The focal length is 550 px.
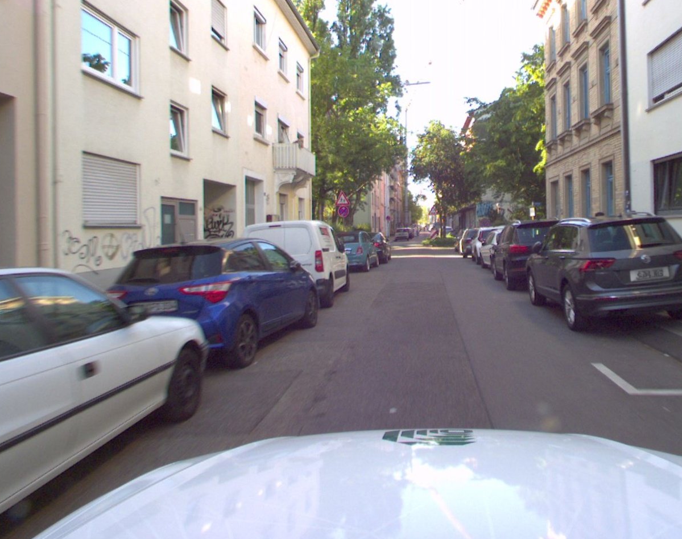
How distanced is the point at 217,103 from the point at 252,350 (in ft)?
42.0

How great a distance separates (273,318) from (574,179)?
1632 cm

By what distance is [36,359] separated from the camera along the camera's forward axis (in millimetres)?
3273

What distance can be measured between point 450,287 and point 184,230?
703cm

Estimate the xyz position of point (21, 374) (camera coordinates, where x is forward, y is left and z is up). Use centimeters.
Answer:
(313, 157, -51)

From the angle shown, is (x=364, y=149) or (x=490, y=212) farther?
(x=490, y=212)

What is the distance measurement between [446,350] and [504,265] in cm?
696

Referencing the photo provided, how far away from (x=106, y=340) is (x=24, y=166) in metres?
6.40

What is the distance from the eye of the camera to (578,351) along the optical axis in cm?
673

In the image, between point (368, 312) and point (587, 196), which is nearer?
point (368, 312)

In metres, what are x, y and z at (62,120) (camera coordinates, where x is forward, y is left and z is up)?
(9.94, 4.59, 2.51)

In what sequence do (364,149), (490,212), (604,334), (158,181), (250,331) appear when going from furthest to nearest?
(490,212)
(364,149)
(158,181)
(604,334)
(250,331)

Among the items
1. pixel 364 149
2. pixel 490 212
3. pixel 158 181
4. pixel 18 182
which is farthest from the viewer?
pixel 490 212

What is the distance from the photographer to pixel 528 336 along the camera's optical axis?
24.8 ft

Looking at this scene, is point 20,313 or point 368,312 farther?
point 368,312

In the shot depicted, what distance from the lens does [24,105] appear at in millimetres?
9113

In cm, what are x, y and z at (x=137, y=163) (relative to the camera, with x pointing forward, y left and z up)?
(1251, 424, 229)

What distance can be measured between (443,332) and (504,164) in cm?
2143

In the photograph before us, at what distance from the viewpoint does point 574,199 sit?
65.7 ft

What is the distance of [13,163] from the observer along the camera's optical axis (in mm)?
9011

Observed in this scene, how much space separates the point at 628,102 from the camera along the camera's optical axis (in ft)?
46.1

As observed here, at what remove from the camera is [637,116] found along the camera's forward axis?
44.3ft

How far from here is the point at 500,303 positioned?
10994 mm
